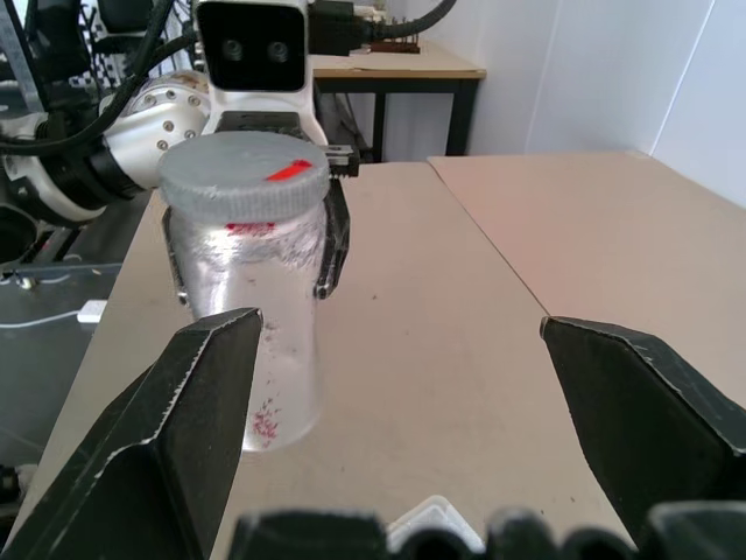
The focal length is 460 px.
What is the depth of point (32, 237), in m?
0.29
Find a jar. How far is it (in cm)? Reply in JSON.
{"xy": [245, 222], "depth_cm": 12.7}
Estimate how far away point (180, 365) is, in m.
0.07
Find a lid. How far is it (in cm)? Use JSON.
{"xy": [224, 177], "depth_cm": 12.7}
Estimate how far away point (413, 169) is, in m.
0.70
